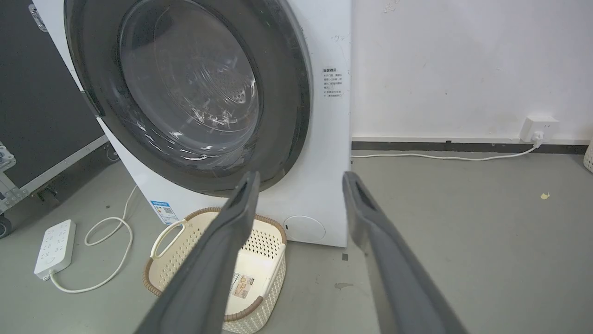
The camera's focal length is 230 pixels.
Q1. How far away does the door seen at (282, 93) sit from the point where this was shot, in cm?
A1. 36.0 cm

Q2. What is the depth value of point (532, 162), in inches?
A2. 32.5 in

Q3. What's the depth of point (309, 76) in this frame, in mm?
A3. 329 mm

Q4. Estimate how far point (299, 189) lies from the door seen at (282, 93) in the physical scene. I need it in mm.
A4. 241 mm

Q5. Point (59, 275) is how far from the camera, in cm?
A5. 69.1 cm

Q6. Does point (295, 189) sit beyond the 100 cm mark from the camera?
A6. no

